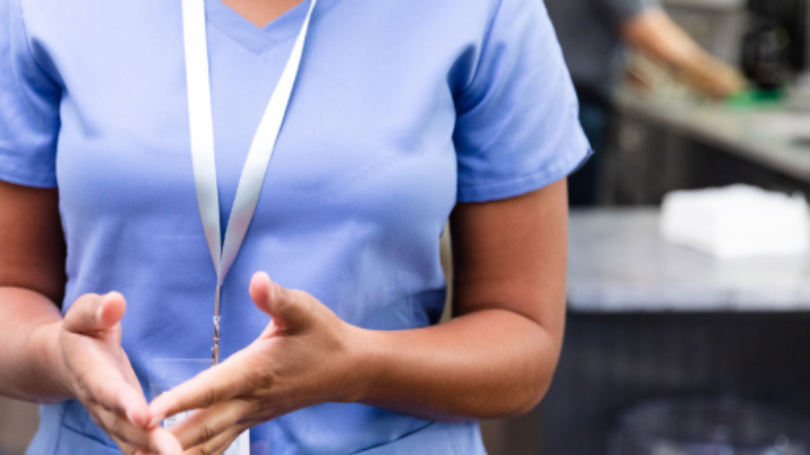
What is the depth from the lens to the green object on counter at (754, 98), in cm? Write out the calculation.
Edge pixels: (725, 99), (784, 96)
Real size parallel to the image plane ~ 21.1 cm
Size in the image = sqrt((784 - 725)**2 + (99 - 96)**2) = 59 px
Focal length ~ 1110 px
Distance = focal length * real size / size in the image = 1110 * 21.1 / 59 = 397.0 cm
